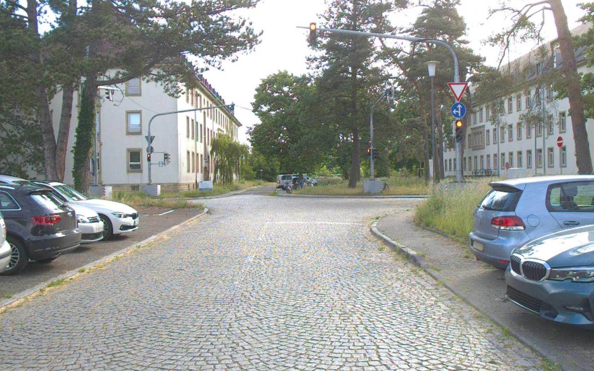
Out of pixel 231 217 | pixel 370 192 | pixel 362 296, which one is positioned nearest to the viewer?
pixel 362 296

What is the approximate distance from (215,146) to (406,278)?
2627 inches

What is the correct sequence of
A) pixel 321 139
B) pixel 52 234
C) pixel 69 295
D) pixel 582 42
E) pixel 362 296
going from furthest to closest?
pixel 321 139
pixel 582 42
pixel 52 234
pixel 69 295
pixel 362 296

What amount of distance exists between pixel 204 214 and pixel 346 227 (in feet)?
30.6

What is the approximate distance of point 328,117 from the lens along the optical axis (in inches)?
1895

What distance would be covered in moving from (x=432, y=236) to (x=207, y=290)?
719 cm

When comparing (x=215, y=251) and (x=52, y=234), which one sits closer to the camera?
(x=52, y=234)

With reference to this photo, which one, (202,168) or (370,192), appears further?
(202,168)

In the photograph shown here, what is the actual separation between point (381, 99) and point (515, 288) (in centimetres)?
3587

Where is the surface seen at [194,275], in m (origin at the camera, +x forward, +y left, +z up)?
(9.46, 1.66, -1.39)

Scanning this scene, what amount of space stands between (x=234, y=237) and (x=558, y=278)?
10.5 meters

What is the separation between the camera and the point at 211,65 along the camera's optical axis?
26978 mm

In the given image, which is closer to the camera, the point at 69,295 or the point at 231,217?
the point at 69,295

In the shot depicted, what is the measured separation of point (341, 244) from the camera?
1329cm

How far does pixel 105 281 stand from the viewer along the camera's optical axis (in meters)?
9.20

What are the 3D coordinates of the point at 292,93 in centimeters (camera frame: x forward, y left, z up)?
(6541, 56, 999)

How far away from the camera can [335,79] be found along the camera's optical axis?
48.3m

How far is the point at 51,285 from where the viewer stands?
30.0 ft

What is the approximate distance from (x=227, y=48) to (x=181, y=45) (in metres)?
2.62

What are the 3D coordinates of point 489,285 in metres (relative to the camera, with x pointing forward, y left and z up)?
(8.23, -2.75, -1.36)

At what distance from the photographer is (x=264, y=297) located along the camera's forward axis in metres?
7.47

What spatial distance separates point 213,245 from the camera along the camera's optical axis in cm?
1360

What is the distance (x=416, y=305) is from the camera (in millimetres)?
7054
